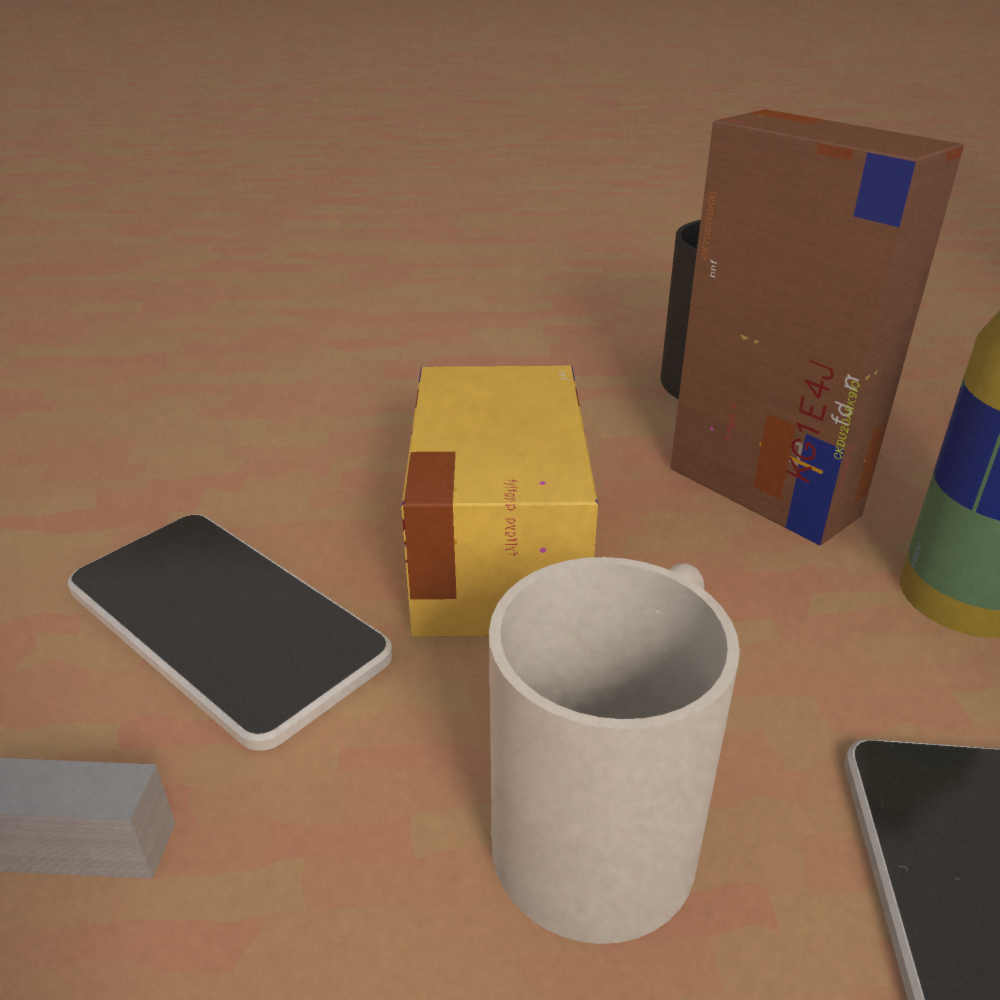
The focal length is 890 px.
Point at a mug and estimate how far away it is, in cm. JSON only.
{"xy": [599, 781], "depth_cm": 22.1}
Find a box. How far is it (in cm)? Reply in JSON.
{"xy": [491, 489], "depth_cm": 34.1}
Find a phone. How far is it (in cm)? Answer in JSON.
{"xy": [231, 628], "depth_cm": 36.3}
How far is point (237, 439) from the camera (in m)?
0.505
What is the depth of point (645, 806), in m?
0.227
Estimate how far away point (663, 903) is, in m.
0.259
